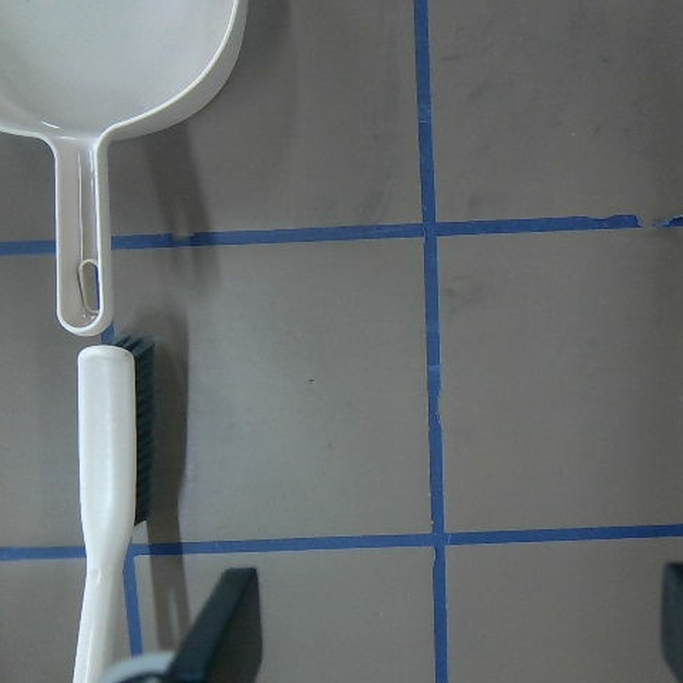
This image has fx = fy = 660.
In the wrist image, what vertical offset does the handle at pixel (81, 160) have from the end effector's pointing axis (centimetres)? That's 14.9 centimetres up, gripper frame.
How far do I shift left or right to line up with the handle at pixel (81, 160) (centimetres)? That's 22.1 centimetres left.
Looking down the gripper's axis, how far ahead of the tips is the handle at pixel (81, 160) (centimetres)? Estimated 27.4 centimetres.
